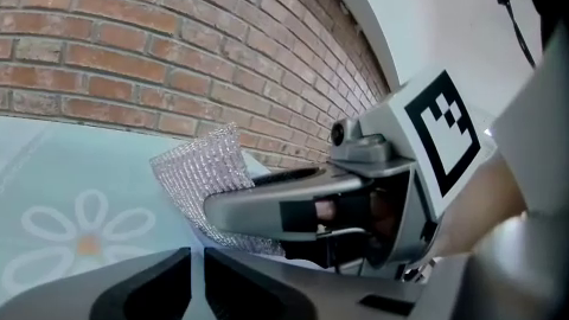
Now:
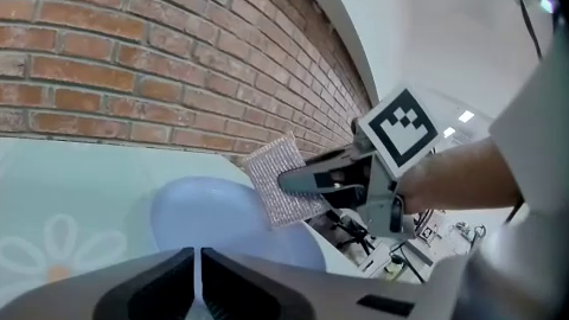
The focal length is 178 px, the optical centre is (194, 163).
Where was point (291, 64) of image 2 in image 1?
[318, 64]
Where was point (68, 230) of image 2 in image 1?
[99, 204]
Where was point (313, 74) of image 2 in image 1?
[340, 75]
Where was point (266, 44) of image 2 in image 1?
[293, 43]
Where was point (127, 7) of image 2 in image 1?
[161, 1]
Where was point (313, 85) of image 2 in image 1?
[339, 87]
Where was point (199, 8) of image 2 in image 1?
[230, 5]
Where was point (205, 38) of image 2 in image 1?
[235, 34]
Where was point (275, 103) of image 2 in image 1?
[301, 103]
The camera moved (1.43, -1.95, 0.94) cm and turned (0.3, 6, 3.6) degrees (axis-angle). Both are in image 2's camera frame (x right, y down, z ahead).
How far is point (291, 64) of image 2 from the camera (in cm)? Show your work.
Match in image 1: (318, 64)
Lens distortion: too large to triangulate
Estimated depth: about 57.9 cm
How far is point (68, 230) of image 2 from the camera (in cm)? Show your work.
Match in image 1: (99, 204)
Lens distortion: too large to triangulate
Estimated depth: about 17.0 cm
